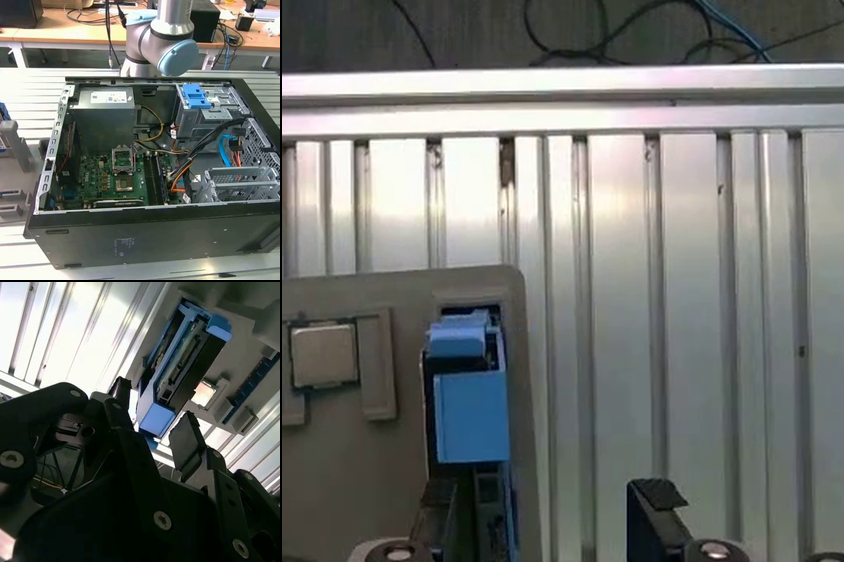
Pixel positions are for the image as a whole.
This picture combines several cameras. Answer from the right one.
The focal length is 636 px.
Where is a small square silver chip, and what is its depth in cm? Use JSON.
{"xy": [324, 355], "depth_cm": 32.7}
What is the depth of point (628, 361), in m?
0.348
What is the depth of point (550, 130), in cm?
35.0
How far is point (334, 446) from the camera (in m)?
0.335
